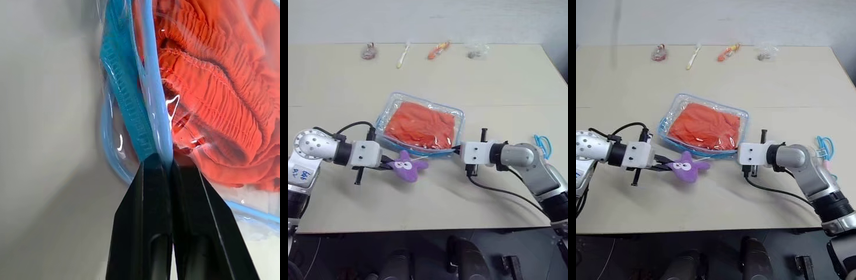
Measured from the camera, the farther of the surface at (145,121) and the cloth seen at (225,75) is the cloth seen at (225,75).
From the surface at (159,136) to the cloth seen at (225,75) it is 6.1cm.
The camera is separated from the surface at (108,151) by 11.7cm.
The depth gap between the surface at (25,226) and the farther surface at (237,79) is 2.7cm.
